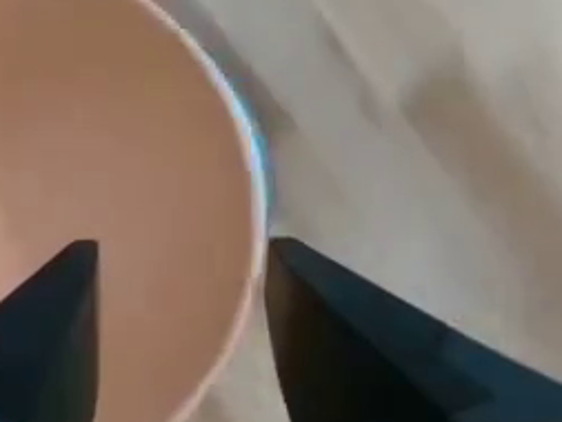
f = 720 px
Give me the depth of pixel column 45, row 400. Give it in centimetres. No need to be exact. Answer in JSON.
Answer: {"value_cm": 6}
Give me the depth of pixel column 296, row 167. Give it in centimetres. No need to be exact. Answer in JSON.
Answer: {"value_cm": 40}
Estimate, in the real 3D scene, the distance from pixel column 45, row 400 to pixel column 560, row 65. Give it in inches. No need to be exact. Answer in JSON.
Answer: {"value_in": 14}
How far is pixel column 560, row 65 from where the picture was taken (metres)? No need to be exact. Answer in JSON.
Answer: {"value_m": 0.38}
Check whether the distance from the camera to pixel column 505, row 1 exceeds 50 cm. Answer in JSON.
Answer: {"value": false}
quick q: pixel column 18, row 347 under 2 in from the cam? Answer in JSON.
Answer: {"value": false}
